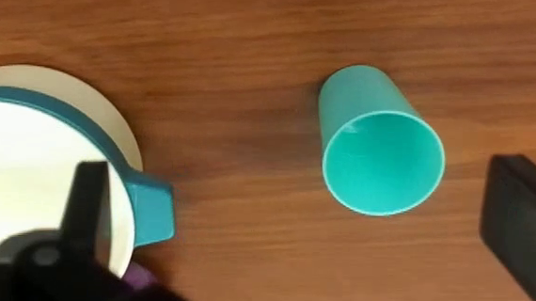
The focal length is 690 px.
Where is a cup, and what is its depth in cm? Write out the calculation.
Pixel: (384, 150)
Edges: (321, 88), (418, 204)
Apparent size = sqrt((418 - 321)^2 + (204 - 88)^2) = 151 px
Real size: about 7.2 cm
Depth = focal length * real size / apparent size = 690 * 7.2 / 151 = 32.9 cm
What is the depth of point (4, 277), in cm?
11.6
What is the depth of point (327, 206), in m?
0.377
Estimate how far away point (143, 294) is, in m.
0.098
